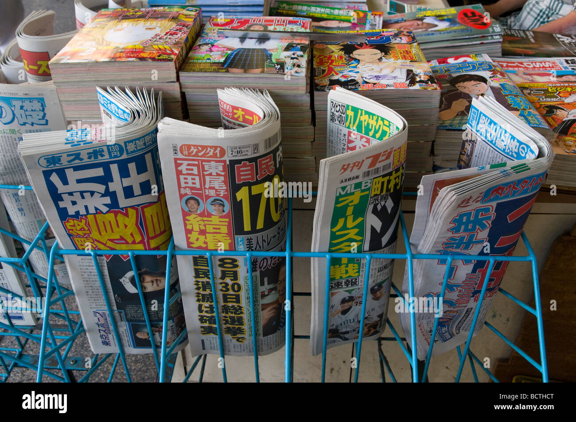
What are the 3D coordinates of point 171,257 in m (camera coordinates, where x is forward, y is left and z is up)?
(0.71, 0.19, -0.08)

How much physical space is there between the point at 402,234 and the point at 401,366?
464mm

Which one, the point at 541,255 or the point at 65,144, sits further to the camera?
the point at 541,255

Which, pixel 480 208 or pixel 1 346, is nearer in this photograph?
pixel 480 208

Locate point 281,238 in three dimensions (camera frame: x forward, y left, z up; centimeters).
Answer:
(76, 1, -5)

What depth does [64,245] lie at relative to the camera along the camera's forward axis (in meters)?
0.70

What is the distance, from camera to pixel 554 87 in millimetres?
981

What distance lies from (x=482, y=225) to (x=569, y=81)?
1.97ft

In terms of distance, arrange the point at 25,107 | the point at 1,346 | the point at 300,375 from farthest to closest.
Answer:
1. the point at 1,346
2. the point at 300,375
3. the point at 25,107

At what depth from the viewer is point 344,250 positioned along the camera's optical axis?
2.34 ft

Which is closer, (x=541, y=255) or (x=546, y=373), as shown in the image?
(x=546, y=373)

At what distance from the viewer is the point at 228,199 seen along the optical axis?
2.15 ft

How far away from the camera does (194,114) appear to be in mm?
788

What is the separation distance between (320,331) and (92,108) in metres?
0.58

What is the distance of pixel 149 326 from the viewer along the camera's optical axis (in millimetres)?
796

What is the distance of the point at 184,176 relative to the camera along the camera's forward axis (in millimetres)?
632

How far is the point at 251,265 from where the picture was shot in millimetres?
705

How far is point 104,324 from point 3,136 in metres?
0.41

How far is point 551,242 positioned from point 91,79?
3.44ft

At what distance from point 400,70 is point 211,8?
0.48 metres

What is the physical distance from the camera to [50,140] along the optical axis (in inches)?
24.2

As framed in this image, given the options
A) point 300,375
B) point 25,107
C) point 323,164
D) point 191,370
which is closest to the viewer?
point 323,164

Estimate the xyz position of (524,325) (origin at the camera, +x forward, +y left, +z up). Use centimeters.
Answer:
(116, -63, -30)
